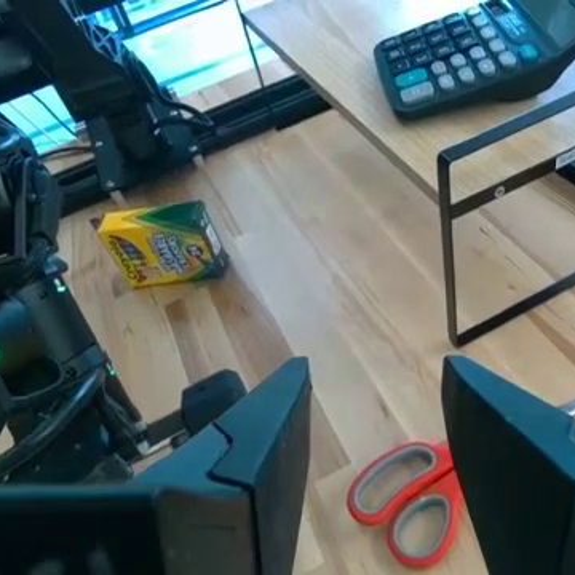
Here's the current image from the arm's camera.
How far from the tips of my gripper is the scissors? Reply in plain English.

25.9cm away.

